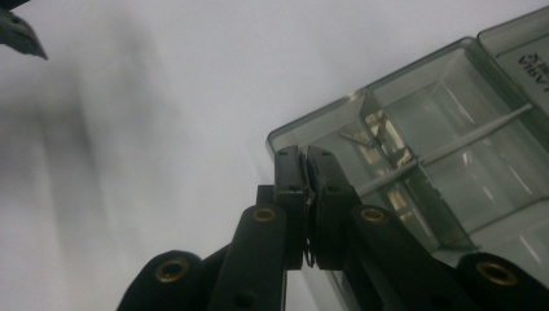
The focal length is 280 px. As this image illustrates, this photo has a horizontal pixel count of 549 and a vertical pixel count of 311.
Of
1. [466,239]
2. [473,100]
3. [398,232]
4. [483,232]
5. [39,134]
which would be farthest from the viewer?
[39,134]

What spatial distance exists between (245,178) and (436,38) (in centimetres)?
17.0

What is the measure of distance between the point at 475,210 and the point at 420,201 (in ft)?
0.116

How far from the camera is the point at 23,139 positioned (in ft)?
0.783

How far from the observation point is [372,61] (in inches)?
8.08

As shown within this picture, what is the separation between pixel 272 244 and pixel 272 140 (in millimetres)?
101

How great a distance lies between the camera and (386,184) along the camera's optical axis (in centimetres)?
17.7

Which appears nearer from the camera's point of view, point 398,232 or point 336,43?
point 398,232

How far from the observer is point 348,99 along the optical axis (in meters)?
0.159

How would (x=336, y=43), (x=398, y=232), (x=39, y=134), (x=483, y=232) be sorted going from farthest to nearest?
(x=39, y=134) → (x=336, y=43) → (x=483, y=232) → (x=398, y=232)

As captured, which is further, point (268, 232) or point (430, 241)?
point (430, 241)

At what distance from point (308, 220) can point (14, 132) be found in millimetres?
286

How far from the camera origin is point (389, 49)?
0.675 ft

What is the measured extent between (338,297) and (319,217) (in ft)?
0.377

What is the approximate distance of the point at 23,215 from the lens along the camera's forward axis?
218 millimetres

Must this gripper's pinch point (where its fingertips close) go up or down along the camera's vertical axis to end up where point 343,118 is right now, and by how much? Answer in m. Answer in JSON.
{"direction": "up", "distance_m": 0.030}

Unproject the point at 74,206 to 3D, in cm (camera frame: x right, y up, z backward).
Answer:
(-15.2, -3.9, -21.3)

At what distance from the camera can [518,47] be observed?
0.174 metres

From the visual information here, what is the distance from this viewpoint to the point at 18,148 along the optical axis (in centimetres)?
23.7

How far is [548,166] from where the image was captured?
0.538 ft

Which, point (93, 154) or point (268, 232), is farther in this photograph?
point (93, 154)

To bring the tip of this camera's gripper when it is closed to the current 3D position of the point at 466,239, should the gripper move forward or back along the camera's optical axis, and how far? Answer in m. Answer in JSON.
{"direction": "forward", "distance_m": 0.019}

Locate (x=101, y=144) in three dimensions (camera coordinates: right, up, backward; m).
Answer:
(-0.138, 0.009, -0.224)

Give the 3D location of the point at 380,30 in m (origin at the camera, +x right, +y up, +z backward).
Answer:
(0.080, 0.094, -0.211)

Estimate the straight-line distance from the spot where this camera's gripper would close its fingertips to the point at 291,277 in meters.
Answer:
0.092

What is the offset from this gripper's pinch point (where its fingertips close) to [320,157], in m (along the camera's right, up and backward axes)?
(0.007, 0.006, 0.019)

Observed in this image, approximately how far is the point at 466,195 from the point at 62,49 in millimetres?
349
